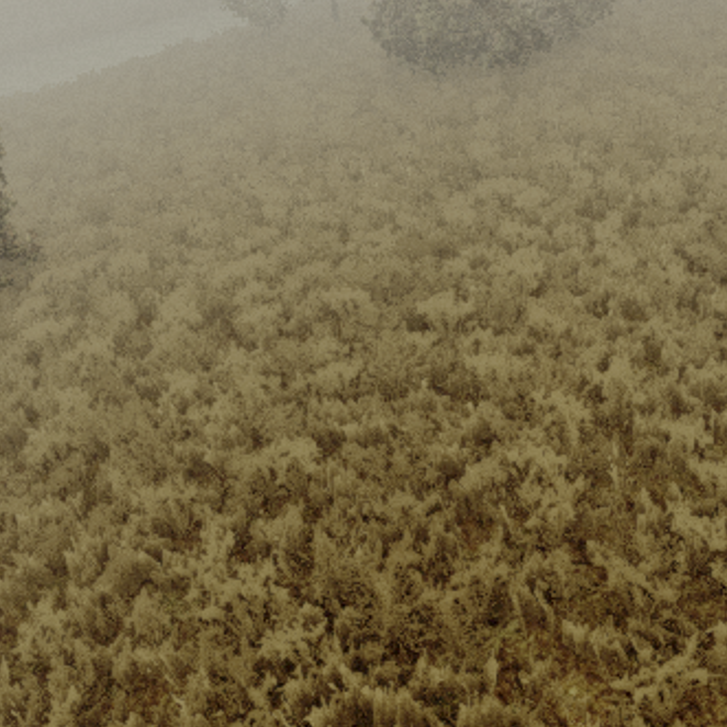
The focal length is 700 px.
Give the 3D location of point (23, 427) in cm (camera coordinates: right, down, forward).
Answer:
(-399, 65, 851)

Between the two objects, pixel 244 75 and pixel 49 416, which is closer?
pixel 49 416

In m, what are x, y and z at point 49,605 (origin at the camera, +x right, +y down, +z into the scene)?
(-2.45, 1.80, 5.92)

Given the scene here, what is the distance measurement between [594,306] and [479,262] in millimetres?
1861

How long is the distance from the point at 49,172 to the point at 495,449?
1529cm

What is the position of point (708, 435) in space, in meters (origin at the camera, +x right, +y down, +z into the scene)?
(3.05, 0.57, 6.41)

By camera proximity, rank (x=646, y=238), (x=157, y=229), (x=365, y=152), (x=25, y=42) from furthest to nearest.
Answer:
(x=25, y=42), (x=365, y=152), (x=157, y=229), (x=646, y=238)

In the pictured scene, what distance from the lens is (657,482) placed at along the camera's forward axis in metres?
6.32

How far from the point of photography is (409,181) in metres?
12.5

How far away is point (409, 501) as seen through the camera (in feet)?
19.5

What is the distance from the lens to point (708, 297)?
7948mm

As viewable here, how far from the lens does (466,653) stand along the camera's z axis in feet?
16.9

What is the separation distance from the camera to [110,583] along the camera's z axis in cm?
617

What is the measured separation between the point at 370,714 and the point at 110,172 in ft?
46.8

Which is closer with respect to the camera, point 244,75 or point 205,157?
point 205,157

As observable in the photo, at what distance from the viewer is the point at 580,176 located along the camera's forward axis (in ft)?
35.7

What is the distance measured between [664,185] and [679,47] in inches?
403

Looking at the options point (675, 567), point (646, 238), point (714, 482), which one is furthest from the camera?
point (646, 238)

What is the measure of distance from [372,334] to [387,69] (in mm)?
15509

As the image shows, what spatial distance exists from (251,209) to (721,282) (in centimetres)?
826

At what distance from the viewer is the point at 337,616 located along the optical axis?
5.81 metres

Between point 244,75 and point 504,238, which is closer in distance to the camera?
point 504,238
